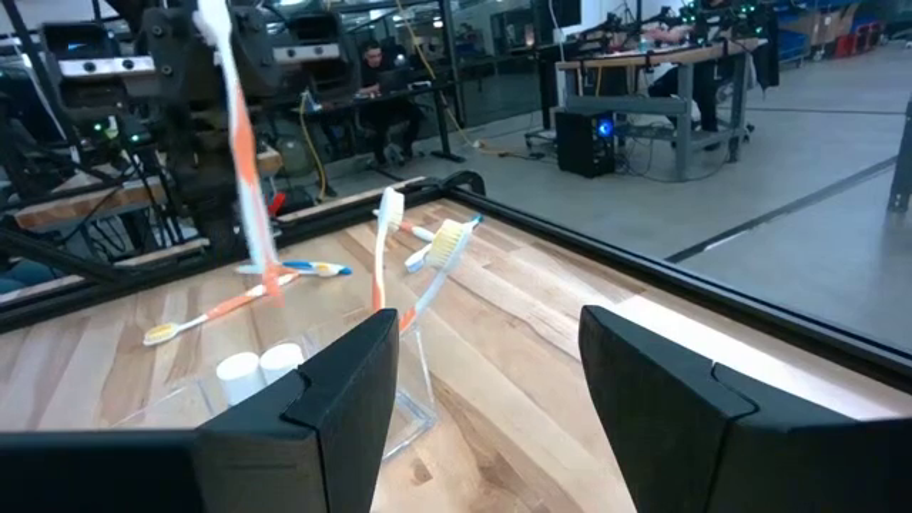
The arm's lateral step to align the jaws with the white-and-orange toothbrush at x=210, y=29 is 14.5 cm to the left.
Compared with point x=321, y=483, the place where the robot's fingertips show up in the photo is higher.
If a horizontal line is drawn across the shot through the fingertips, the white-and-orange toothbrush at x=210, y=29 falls above it.
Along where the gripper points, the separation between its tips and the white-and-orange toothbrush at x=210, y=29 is 18.5 cm.
